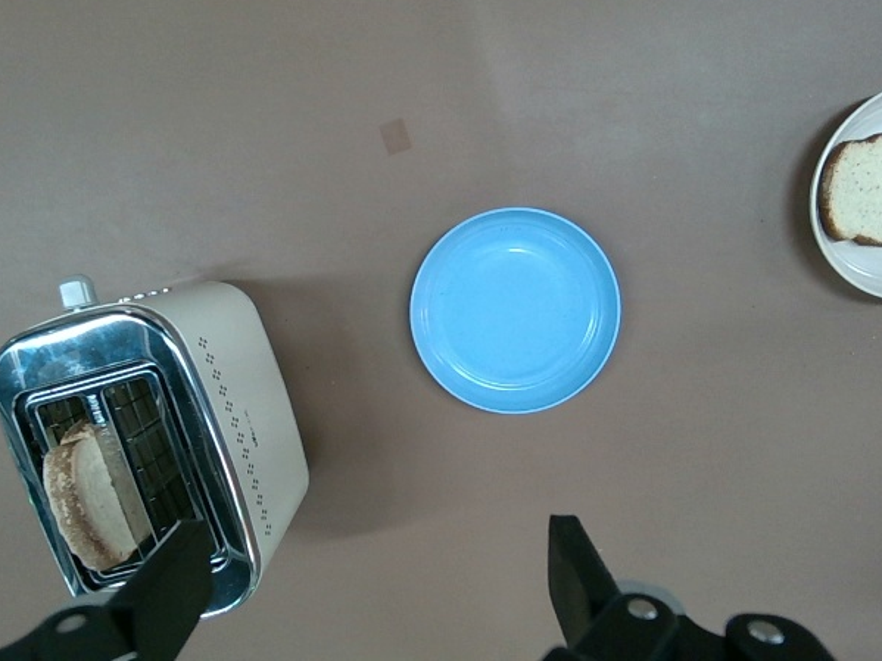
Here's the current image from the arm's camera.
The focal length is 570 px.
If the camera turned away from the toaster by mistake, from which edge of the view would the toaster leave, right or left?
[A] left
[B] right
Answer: [A]
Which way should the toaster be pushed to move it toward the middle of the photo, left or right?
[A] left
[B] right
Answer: [B]
